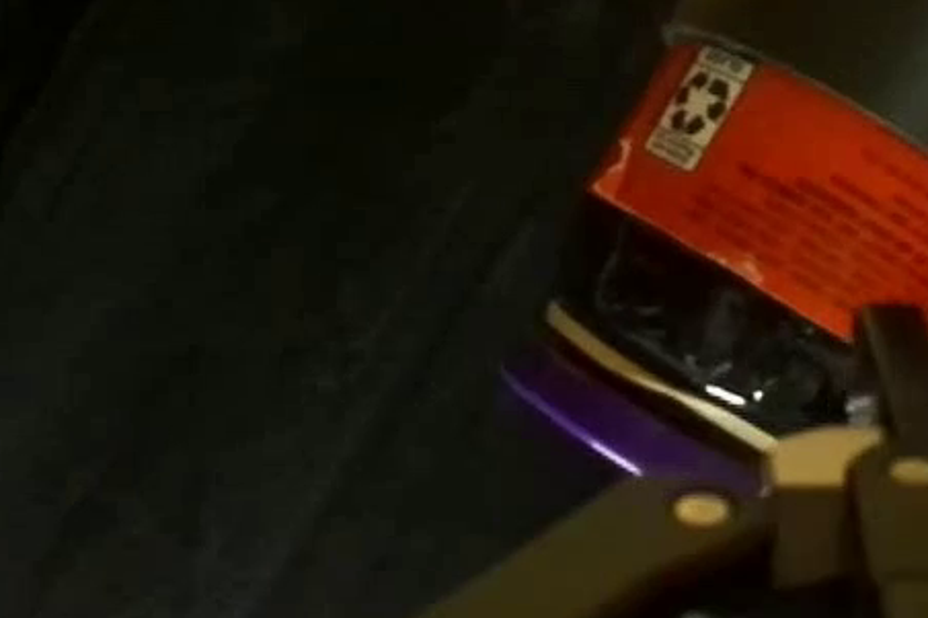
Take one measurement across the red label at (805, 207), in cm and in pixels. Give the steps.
True size ≈ 3.2 cm
Edges: (758, 288), (861, 113)
Size in the image = sqrt((861 - 758)^2 + (288 - 113)^2) = 203 px
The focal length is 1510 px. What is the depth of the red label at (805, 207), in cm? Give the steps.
Distance = focal length * true size / size in the image = 1510 * 3.2 / 203 = 23.8 cm
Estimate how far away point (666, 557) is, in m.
0.114
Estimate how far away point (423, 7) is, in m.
0.751
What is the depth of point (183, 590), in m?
0.753
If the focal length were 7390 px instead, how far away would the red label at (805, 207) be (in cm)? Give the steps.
Distance = focal length * true size / size in the image = 7390 * 3.2 / 203 = 116.5 cm
